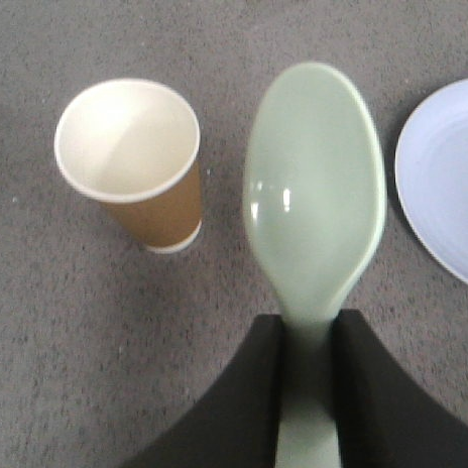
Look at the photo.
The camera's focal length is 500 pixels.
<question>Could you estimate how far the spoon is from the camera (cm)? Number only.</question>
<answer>12.2</answer>
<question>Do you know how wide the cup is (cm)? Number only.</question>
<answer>8.2</answer>
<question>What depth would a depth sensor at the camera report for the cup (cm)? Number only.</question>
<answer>37.0</answer>
